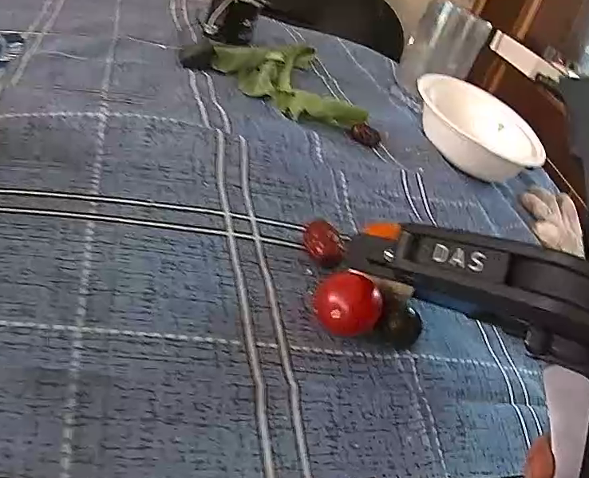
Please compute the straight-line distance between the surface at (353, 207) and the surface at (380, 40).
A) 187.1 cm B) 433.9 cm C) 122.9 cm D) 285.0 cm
C
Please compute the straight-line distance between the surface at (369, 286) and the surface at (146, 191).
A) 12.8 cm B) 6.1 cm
A
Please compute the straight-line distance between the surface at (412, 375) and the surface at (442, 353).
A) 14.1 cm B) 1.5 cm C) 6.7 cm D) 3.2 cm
D
